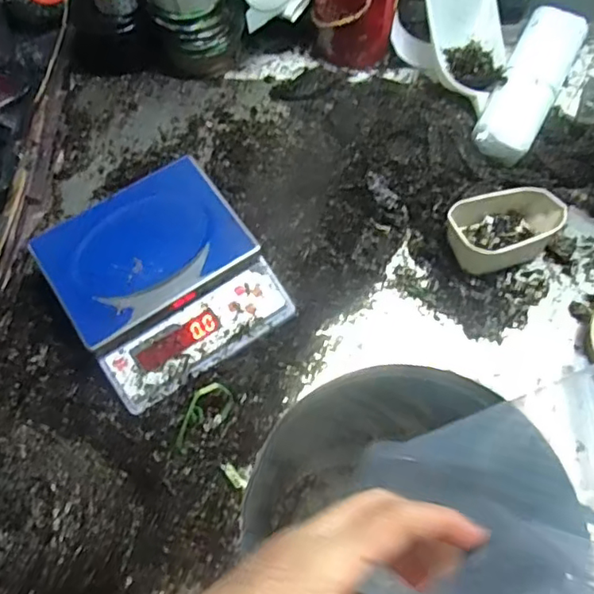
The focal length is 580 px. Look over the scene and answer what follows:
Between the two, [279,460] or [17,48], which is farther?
[17,48]

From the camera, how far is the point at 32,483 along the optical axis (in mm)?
518

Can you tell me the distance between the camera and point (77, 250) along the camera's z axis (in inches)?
32.16

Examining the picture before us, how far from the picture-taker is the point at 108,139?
40.24 inches

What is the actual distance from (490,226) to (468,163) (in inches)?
4.96

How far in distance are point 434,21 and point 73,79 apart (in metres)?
0.65

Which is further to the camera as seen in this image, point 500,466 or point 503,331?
point 503,331

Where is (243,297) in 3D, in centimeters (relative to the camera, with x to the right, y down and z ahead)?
(-7.8, 0.1, 83.8)

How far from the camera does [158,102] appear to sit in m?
1.05

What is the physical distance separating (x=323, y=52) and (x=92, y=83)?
0.43 meters

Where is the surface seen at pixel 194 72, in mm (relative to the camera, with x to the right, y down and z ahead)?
(-186, -409, 1052)

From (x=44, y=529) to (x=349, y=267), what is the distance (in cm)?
56.1

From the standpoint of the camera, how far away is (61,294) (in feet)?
2.61

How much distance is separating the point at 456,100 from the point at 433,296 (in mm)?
367

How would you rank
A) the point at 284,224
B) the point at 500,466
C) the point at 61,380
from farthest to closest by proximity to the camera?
1. the point at 284,224
2. the point at 61,380
3. the point at 500,466

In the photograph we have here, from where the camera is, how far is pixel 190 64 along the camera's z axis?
1.04 m

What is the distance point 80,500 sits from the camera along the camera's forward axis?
57.7 centimetres

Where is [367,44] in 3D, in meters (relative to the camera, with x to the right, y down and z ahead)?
(0.126, -0.450, 1.030)

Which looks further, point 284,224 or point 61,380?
point 284,224

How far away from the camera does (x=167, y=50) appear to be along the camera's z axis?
103.6cm

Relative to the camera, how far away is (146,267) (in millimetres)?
815

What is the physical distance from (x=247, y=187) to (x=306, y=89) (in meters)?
0.24

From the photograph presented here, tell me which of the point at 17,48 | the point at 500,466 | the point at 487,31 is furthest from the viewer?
the point at 17,48
